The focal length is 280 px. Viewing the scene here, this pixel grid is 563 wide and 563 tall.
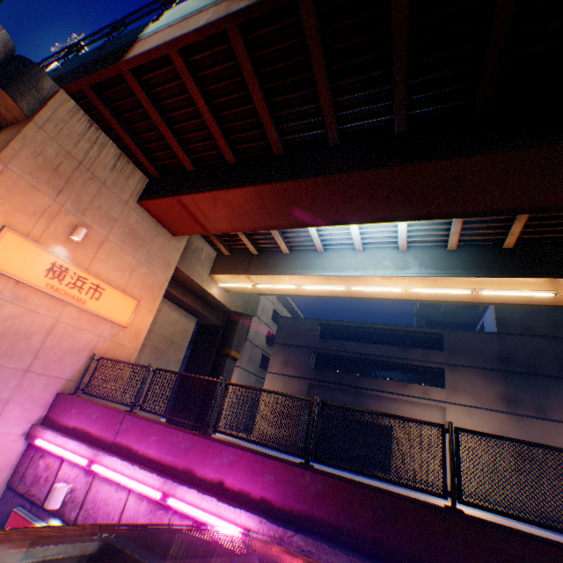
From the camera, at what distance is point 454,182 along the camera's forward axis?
22.8 ft

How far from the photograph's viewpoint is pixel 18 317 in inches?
295

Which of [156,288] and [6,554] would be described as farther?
[156,288]

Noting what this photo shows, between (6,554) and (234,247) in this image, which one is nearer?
(6,554)

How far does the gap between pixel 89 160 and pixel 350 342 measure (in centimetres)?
2392

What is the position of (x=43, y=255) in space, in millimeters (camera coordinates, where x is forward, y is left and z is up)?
(7879, 6660, 726)

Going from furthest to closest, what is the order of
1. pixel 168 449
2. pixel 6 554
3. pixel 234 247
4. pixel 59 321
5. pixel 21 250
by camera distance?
pixel 234 247, pixel 59 321, pixel 21 250, pixel 168 449, pixel 6 554

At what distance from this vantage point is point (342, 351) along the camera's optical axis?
87.5 feet

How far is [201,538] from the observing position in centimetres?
271

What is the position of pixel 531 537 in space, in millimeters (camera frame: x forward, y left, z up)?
(3852, -3424, -3496)

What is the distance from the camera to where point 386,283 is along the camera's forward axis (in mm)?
12008

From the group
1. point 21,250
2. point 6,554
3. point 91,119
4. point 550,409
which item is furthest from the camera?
point 550,409

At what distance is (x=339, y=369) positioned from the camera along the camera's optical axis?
27031 millimetres

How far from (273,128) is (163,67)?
344 cm

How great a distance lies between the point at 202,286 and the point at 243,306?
422 centimetres

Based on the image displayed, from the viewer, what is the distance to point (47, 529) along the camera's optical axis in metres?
1.73

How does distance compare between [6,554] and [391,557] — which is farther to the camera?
[391,557]

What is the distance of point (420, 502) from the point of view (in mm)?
4414

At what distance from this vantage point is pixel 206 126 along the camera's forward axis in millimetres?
9055

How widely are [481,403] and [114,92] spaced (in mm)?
28060

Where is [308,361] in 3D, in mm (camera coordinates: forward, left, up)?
(27375, -2609, -7742)

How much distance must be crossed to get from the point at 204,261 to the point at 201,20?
9.80 metres

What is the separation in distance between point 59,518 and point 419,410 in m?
23.3
